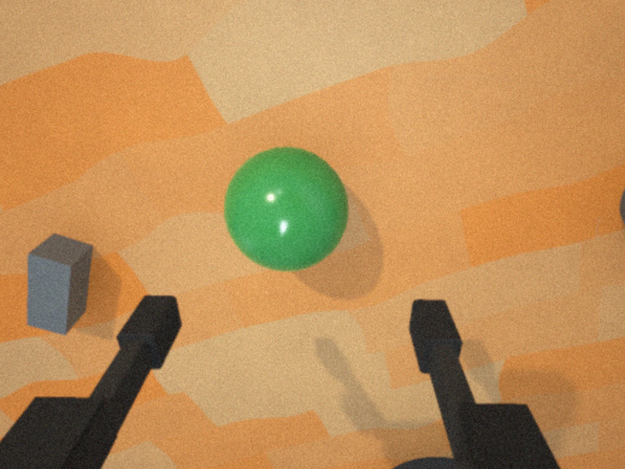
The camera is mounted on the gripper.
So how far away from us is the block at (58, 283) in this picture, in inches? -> Around 8.6in.
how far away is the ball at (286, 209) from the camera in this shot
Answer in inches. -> Close to 6.1in.
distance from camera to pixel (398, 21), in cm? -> 17.0cm.
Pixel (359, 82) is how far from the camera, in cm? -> The camera is 18.2cm from pixel (359, 82).
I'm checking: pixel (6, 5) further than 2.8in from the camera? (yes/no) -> yes
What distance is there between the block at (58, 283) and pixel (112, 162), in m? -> Around 0.074m.
